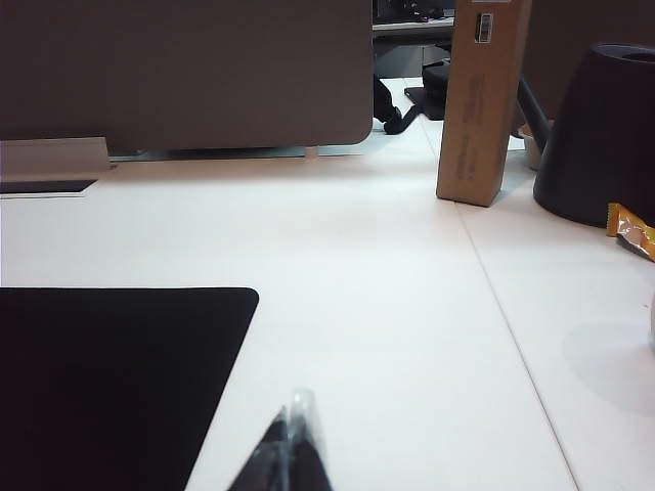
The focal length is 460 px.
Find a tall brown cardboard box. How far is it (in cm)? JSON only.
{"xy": [489, 35], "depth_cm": 48.0}
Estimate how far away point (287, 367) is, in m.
0.334
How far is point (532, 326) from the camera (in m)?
0.362
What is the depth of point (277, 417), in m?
0.293
